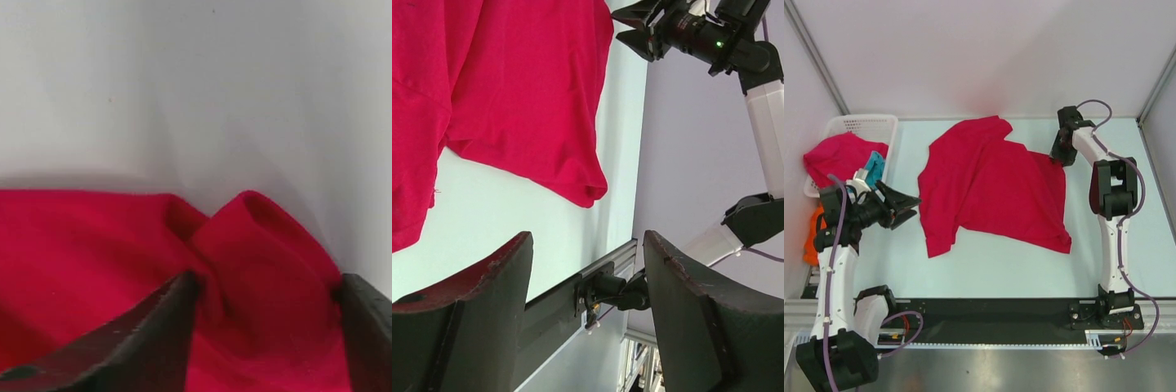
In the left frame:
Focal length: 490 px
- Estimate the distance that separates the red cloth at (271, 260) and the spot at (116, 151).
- Approximately 5.8cm
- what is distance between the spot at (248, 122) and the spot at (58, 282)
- Approximately 7.5cm
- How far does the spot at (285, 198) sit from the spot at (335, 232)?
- Approximately 1.9cm
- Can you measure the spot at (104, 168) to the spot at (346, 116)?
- Approximately 7.5cm
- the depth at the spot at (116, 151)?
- Approximately 15.4cm
